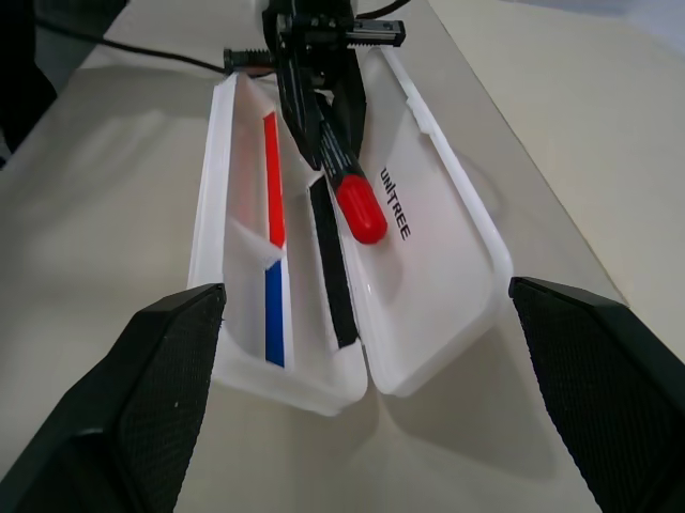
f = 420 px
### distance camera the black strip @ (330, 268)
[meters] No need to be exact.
It's about 0.22 m away.

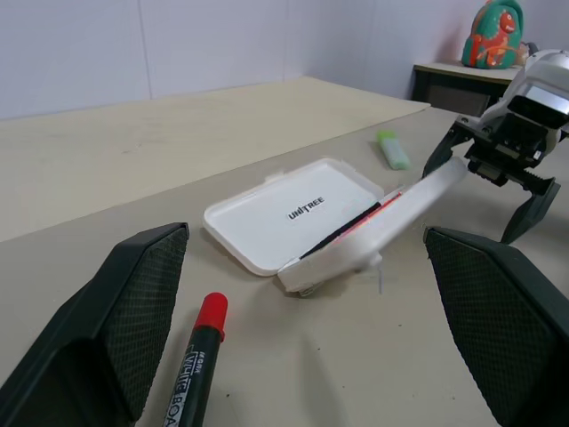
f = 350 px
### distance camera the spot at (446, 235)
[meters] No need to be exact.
It's about 0.09 m away.

